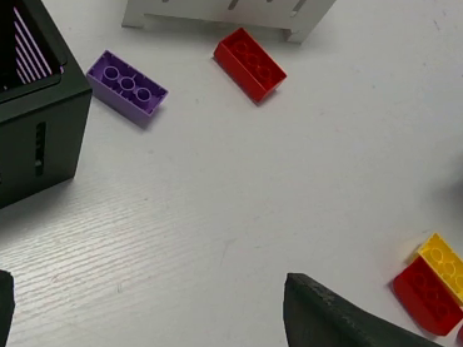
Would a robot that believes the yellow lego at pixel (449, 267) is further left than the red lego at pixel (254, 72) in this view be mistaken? yes
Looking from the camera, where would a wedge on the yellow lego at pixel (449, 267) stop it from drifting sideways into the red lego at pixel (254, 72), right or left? left
